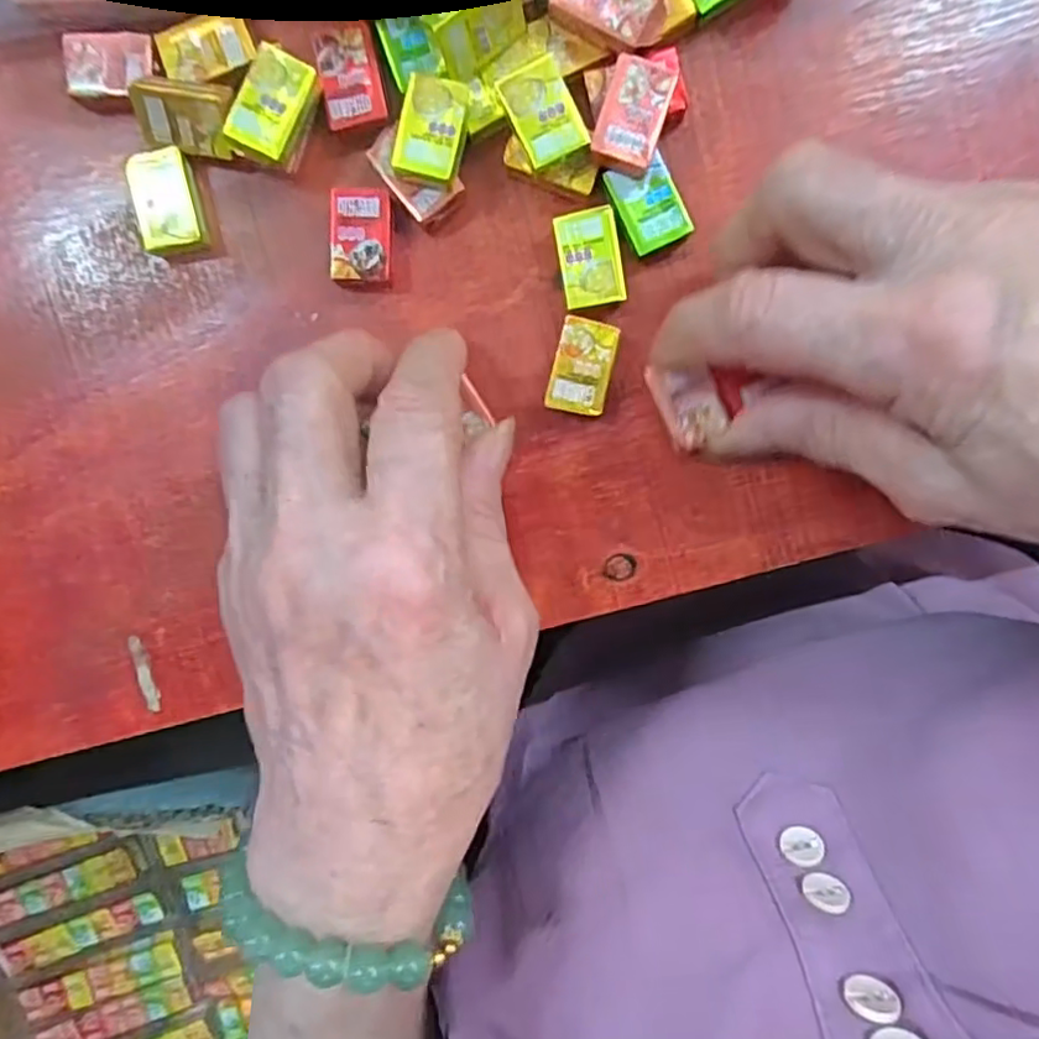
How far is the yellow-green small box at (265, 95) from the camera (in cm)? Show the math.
Opposite edges: (294, 56), (248, 153)
True size: about 2.9 cm
Apparent size = sqrt((294 - 248)^2 + (153 - 56)^2) = 107 px
Focal length: about 720 px
Distance from the camera = focal length * true size / apparent size = 720 * 2.9 / 107 = 19.5 cm
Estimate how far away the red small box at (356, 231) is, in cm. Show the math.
Opposite edges: (360, 188), (360, 286)
True size: about 2.7 cm
Apparent size = 286 - 188 = 98 px
Distance from the camera = focal length * true size / apparent size = 720 * 2.7 / 98 = 19.8 cm
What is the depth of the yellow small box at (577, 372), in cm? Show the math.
Opposite edges: (594, 320), (571, 414)
True size: about 2.7 cm
Apparent size = sqrt((594 - 571)^2 + (414 - 320)^2) = 97 px
Distance from the camera = focal length * true size / apparent size = 720 * 2.7 / 97 = 20.0 cm
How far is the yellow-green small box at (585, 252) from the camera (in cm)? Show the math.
Opposite edges: (581, 209), (598, 308)
True size: about 2.8 cm
Apparent size = sqrt((598 - 581)^2 + (308 - 209)^2) = 100 px
Distance from the camera = focal length * true size / apparent size = 720 * 2.8 / 100 = 20.2 cm
